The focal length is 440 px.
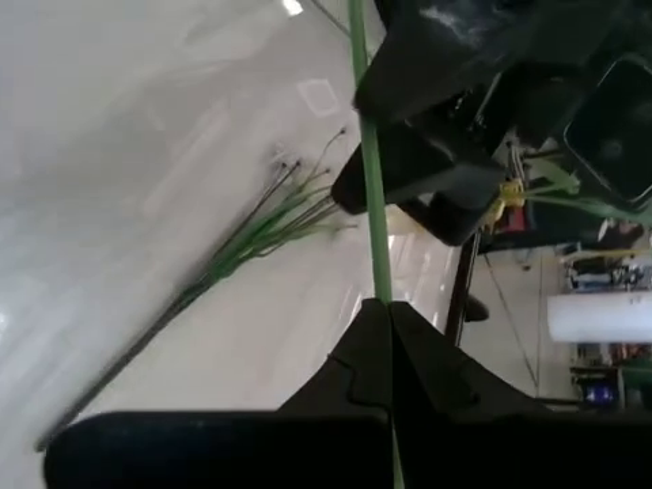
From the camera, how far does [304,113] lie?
1.270ft

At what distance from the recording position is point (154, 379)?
0.240 meters

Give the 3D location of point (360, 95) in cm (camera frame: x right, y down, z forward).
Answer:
(1.0, -4.1, 12.0)

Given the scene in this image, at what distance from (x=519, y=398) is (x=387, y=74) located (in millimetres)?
93

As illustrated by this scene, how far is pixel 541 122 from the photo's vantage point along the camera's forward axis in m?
0.171

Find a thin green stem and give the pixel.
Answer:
(376, 231)

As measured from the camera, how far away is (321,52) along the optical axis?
0.420 m

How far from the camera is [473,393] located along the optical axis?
0.201 ft

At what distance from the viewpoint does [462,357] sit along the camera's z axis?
0.073 meters

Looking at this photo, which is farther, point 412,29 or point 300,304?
point 300,304

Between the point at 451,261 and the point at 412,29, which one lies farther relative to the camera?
the point at 451,261

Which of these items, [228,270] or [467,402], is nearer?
[467,402]

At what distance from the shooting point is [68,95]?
0.219 metres

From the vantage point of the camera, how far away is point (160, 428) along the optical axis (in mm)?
34

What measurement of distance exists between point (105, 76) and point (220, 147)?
3.21 inches

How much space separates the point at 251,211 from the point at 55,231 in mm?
132

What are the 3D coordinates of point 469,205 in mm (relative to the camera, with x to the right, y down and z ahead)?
(64, -17, 192)
